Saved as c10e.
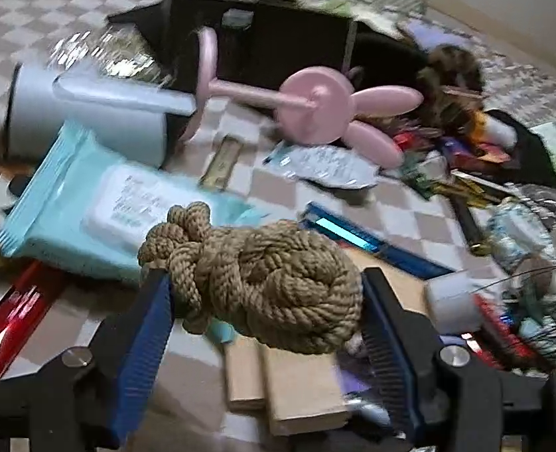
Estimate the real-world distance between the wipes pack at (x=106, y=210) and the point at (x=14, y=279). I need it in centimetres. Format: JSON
{"value_cm": 6.5}
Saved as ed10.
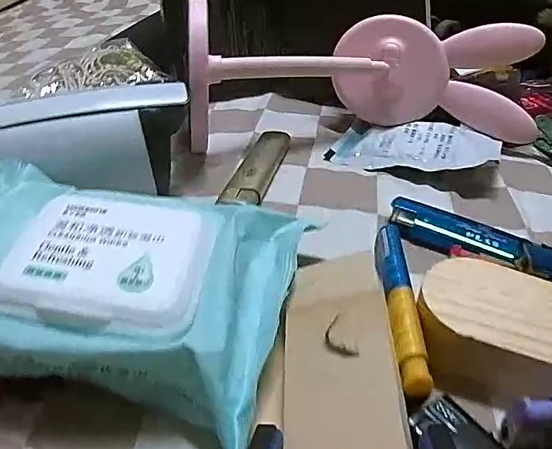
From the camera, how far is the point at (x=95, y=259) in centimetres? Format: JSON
{"value_cm": 14.2}
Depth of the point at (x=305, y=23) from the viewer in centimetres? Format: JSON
{"value_cm": 32.1}
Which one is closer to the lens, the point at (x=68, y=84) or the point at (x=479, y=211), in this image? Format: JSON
{"value": "point at (x=479, y=211)"}
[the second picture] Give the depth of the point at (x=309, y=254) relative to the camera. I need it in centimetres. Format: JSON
{"value_cm": 20.3}
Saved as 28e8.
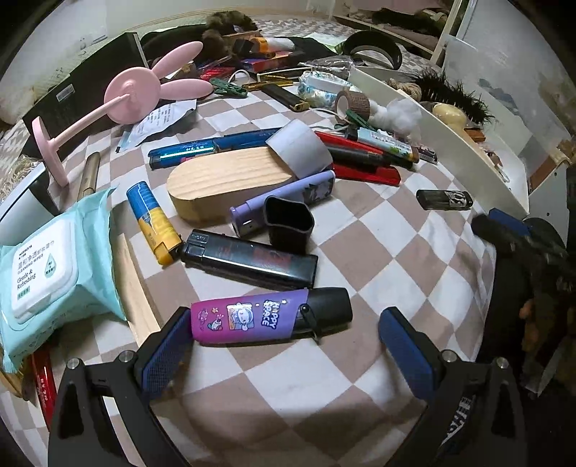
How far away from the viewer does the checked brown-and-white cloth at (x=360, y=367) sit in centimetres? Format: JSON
{"value_cm": 10.2}
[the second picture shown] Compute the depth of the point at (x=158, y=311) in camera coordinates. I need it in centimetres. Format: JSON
{"value_cm": 12.9}
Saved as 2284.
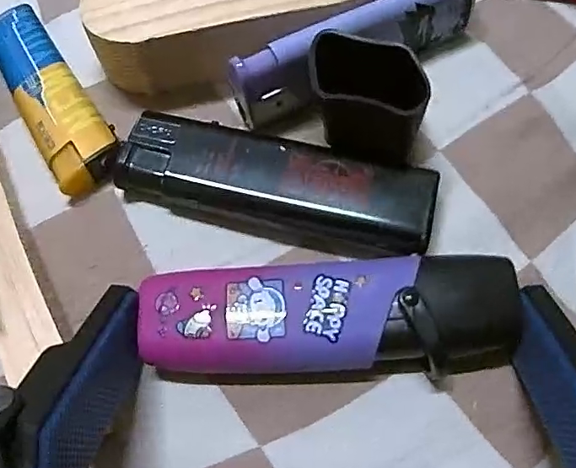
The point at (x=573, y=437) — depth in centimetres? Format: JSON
{"value_cm": 7.6}
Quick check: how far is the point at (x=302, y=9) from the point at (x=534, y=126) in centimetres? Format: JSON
{"value_cm": 7.3}
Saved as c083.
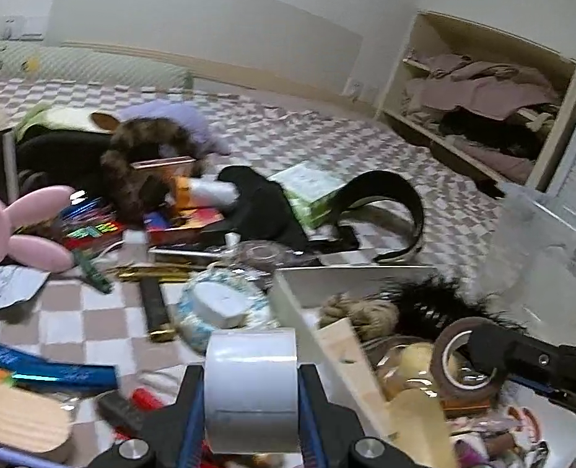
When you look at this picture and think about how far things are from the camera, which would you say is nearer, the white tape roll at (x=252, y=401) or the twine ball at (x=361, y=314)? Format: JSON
{"value": "white tape roll"}
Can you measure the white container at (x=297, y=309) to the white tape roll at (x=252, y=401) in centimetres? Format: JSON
{"value_cm": 22.4}
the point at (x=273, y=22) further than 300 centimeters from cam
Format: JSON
{"value": false}
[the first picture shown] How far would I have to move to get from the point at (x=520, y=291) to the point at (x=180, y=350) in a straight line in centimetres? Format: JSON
{"value_cm": 27.3}
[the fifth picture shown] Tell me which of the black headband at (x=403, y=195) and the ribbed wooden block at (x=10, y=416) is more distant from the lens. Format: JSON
{"value": "black headband"}
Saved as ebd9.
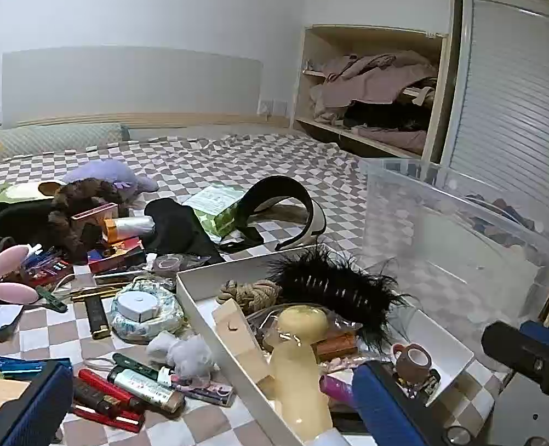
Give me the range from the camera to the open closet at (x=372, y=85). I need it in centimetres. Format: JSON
{"value_cm": 133.4}
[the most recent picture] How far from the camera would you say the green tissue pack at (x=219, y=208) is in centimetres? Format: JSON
{"value_cm": 64.2}
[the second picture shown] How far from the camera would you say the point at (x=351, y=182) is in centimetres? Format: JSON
{"value_cm": 25.0}
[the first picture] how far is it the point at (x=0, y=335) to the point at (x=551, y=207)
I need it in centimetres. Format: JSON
{"value_cm": 48.9}
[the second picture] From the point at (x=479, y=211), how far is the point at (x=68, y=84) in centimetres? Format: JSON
{"value_cm": 27.4}
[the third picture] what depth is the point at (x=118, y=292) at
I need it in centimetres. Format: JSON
{"value_cm": 10.0}
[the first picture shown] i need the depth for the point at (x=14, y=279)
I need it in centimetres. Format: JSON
{"value_cm": 18.3}
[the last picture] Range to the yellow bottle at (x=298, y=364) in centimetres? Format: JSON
{"value_cm": 32.3}
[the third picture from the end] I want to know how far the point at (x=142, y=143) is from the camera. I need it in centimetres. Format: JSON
{"value_cm": 12.7}
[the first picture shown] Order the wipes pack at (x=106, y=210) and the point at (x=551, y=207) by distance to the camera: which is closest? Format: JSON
{"value": "wipes pack at (x=106, y=210)"}
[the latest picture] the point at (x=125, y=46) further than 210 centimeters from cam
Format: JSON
{"value": false}
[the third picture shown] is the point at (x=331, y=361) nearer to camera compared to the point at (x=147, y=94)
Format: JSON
{"value": true}
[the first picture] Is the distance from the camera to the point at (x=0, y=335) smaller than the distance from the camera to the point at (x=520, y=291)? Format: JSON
{"value": true}
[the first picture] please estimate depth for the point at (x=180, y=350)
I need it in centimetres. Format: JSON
{"value_cm": 20.3}
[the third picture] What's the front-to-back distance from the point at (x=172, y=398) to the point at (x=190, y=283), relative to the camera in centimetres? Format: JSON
{"value_cm": 3.8}
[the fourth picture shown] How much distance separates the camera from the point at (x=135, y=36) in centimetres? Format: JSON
{"value_cm": 12.5}
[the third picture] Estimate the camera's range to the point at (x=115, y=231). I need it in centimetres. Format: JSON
{"value_cm": 13.1}
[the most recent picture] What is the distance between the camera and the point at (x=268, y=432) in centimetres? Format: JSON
{"value_cm": 26.9}
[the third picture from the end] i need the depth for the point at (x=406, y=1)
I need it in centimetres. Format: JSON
{"value_cm": 12.7}
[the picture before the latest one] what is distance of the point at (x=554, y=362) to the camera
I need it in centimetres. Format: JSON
{"value_cm": 12.1}
